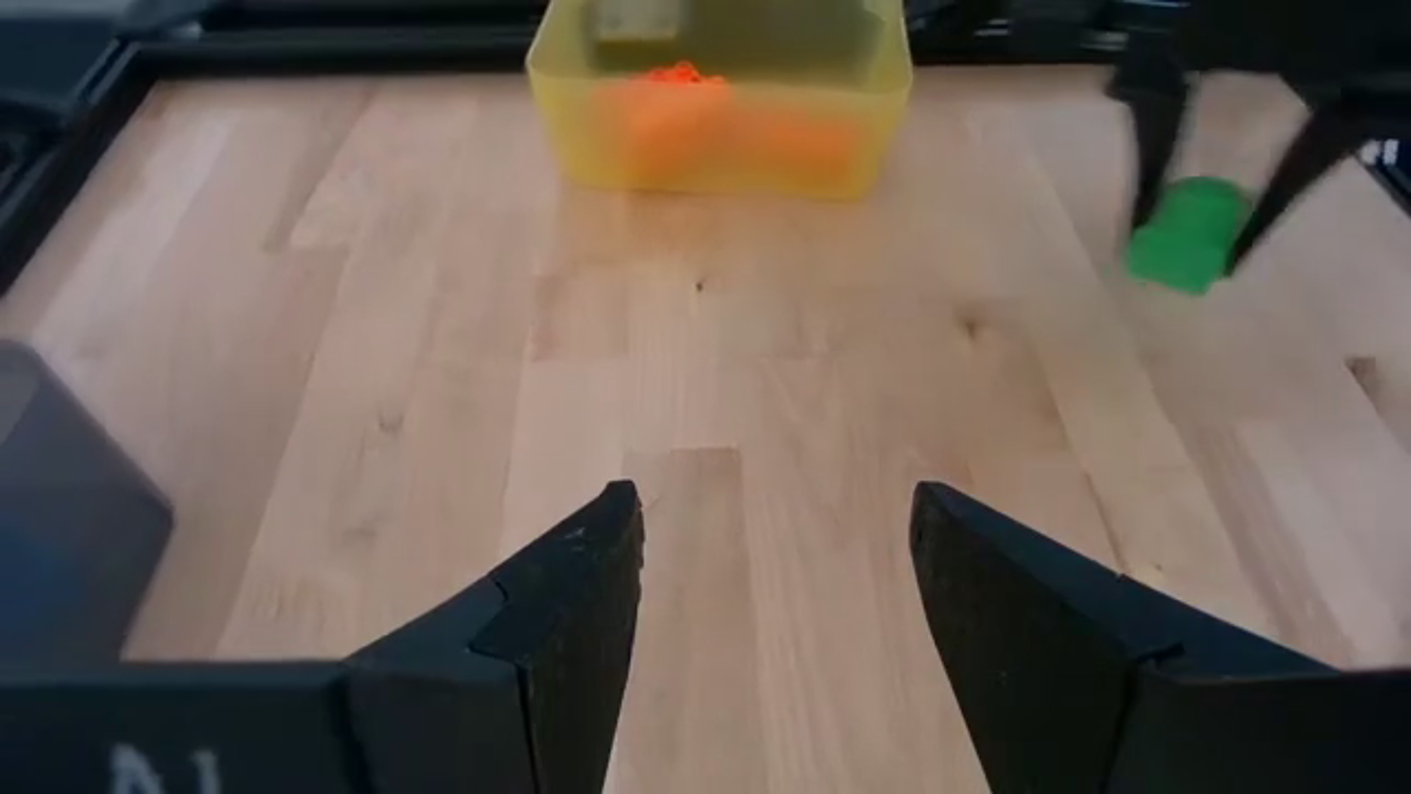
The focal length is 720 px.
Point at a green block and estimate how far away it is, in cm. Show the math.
Location: (1178, 254)
Endpoints: (1153, 217), (1230, 249)
Size in the image = sqrt((1230 - 1153)^2 + (249 - 217)^2) = 83 px
Actual size ≈ 3.1 cm
Distance from the camera = focal length * actual size / size in the image = 720 * 3.1 / 83 = 26.9 cm
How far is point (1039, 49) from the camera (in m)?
0.454
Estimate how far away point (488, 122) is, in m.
0.418
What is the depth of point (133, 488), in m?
0.248
